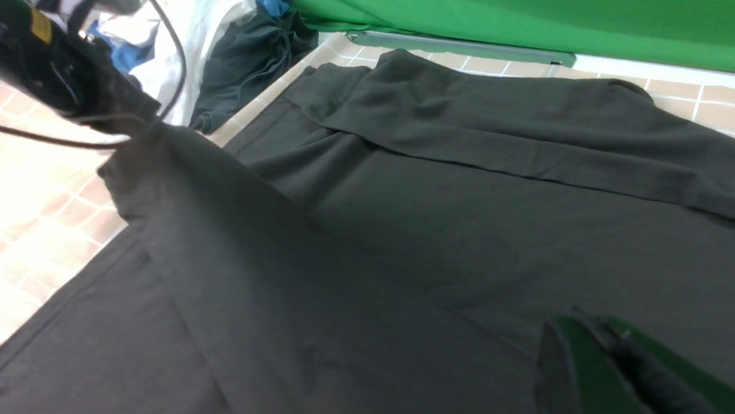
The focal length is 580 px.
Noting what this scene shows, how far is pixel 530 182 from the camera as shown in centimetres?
51.5

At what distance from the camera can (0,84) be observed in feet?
2.78

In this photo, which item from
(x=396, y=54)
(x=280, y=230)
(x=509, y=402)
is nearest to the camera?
(x=509, y=402)

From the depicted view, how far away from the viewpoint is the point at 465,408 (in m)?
0.39

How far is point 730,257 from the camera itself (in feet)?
1.41

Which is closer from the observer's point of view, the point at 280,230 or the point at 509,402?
the point at 509,402

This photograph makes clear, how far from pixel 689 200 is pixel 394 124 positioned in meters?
0.27

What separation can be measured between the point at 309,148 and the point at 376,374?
26.1cm

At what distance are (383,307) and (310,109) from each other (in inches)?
10.86

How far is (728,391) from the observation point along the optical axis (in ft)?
0.30

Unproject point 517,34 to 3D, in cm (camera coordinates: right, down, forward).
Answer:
(16.7, -19.3, 65.1)

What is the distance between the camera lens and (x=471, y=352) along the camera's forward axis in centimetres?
41.5

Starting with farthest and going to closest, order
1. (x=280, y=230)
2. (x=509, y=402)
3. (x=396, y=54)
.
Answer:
1. (x=396, y=54)
2. (x=280, y=230)
3. (x=509, y=402)

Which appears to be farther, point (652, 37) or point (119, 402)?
point (652, 37)

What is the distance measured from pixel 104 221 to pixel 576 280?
45.3cm

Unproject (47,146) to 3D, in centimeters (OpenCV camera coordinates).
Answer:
(-39.2, -7.4, 70.7)

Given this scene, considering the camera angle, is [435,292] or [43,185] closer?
[435,292]

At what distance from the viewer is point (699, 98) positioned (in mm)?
553

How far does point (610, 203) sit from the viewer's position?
484 mm

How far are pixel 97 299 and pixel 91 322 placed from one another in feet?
0.07

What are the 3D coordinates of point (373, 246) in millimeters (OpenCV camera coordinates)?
(5, 34, 499)

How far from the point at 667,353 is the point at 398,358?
0.33 m

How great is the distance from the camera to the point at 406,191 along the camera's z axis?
536 millimetres
